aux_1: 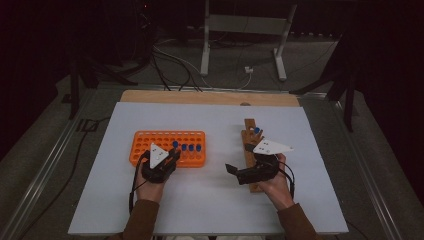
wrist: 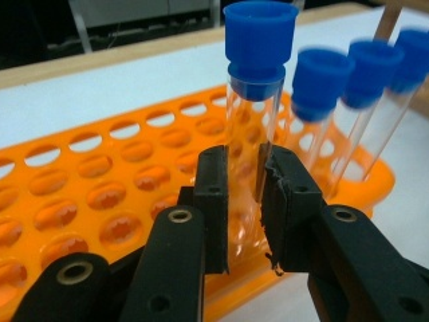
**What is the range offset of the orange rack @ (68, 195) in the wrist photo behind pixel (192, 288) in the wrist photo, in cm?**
8.5

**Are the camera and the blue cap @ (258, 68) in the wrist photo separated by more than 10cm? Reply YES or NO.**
NO.

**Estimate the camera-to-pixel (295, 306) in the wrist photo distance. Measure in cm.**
14.4

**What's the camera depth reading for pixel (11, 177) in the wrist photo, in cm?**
14.4

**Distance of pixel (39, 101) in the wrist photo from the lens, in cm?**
28.3

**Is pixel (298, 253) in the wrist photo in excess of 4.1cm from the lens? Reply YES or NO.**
YES.

